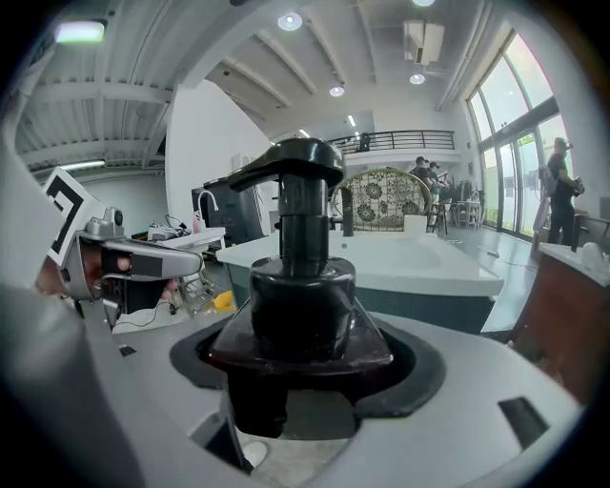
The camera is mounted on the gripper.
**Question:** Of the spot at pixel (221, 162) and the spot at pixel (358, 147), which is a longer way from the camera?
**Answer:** spot at pixel (358, 147)

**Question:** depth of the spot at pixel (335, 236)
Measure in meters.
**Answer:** 0.56

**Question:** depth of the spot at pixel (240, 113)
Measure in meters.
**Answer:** 2.69

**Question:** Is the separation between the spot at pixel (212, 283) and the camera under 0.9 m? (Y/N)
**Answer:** N

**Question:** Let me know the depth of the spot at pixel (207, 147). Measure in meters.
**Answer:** 2.09

